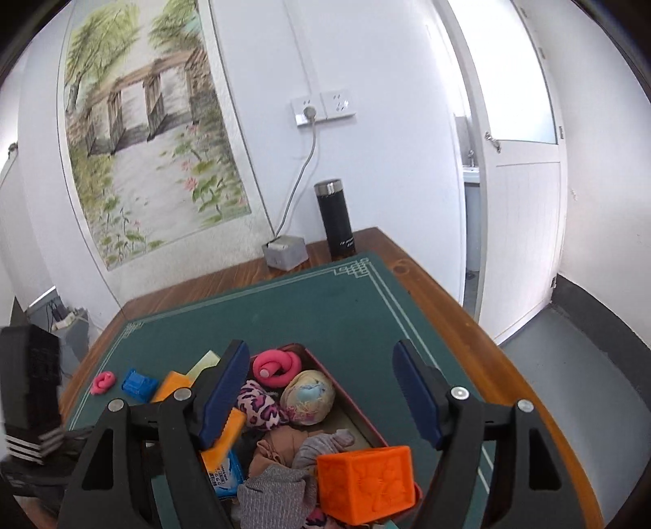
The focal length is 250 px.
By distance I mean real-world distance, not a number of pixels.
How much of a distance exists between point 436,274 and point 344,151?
0.564 m

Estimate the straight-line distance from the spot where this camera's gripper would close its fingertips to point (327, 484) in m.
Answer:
0.113

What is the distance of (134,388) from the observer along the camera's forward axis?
321mm

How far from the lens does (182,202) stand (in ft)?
2.203

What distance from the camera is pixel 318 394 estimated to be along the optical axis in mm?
235

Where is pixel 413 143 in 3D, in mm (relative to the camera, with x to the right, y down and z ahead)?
(295, -423, 665)

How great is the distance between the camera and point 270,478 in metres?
0.132

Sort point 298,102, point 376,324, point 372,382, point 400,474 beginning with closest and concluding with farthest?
point 400,474 < point 372,382 < point 376,324 < point 298,102

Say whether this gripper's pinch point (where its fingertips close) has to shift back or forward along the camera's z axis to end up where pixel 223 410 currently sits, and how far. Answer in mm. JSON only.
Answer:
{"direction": "back", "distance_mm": 52}

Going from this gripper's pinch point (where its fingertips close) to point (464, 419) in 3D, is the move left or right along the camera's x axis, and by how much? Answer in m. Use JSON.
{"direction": "right", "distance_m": 0.043}

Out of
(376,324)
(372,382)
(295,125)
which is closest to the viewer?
(372,382)

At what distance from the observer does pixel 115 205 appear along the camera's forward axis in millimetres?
625

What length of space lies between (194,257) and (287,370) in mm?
625

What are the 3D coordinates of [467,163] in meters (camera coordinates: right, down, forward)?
(1.067, -0.828, 1.447)

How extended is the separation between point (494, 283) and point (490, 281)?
31 millimetres

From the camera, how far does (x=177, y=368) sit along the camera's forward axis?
0.392 m

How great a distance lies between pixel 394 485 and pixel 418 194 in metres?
0.794

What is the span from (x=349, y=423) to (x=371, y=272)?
0.345 m

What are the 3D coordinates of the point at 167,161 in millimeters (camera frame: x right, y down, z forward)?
(-471, -360, 605)

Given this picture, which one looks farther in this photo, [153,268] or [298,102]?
[153,268]

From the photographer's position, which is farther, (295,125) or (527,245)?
(527,245)

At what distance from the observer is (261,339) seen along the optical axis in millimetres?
421

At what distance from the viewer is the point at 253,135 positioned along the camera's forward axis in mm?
613

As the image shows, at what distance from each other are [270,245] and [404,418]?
0.543 metres

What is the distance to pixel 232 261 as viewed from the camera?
777mm

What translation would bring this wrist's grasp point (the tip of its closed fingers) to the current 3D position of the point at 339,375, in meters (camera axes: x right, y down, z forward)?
(0.025, 0.095, 0.189)

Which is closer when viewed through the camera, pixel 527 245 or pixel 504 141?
pixel 504 141
